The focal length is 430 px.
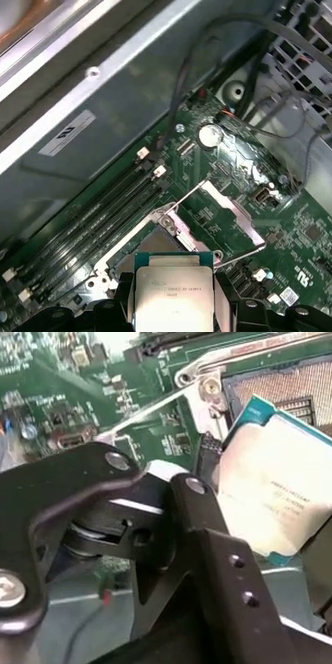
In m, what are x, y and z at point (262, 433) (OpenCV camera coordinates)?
(0.030, -0.020, 0.135)

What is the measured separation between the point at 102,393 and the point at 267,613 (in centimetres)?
17.2

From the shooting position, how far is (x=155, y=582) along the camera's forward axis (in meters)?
0.110

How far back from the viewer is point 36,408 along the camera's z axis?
0.235 m

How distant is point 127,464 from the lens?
11.2 cm

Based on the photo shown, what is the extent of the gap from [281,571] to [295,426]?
0.140 meters

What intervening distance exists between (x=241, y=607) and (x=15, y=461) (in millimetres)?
221

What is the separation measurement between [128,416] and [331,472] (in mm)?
120

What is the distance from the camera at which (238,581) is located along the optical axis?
81 mm

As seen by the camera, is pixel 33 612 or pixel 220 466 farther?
pixel 220 466

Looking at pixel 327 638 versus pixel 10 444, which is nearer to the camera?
pixel 327 638

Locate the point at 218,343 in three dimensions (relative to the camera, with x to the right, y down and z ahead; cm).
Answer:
(2.4, -6.9, 19.8)

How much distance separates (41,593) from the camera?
2.70 inches

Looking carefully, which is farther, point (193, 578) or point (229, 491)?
point (229, 491)

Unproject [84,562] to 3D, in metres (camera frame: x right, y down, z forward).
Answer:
(-0.019, 0.015, 0.106)

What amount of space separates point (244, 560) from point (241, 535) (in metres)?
0.064

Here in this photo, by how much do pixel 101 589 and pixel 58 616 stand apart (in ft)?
0.124

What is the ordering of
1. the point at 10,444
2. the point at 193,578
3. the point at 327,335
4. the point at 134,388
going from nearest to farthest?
the point at 193,578
the point at 327,335
the point at 134,388
the point at 10,444

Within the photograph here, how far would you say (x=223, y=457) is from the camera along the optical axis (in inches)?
5.47

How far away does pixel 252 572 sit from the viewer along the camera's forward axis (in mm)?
85

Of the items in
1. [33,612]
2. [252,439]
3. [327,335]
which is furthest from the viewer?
[327,335]

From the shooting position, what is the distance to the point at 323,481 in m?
0.138

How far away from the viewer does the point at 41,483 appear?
92 mm
